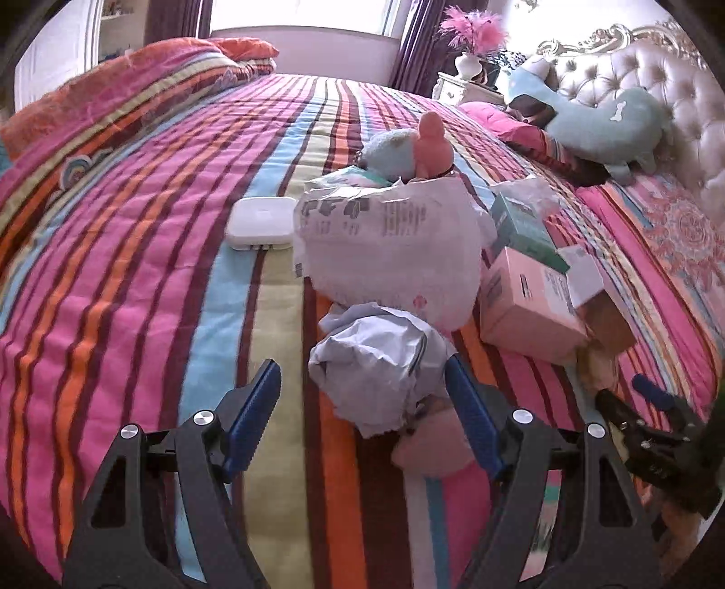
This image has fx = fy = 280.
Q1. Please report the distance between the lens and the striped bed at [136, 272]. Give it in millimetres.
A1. 158 millimetres

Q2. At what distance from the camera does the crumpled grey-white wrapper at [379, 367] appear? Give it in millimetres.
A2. 105 millimetres

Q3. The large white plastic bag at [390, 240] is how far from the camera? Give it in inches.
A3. 6 inches

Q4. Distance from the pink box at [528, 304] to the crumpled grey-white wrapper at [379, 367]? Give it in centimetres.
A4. 11 centimetres

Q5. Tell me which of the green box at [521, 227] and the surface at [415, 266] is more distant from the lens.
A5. The green box at [521, 227]

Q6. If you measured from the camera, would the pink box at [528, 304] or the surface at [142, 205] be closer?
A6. The pink box at [528, 304]

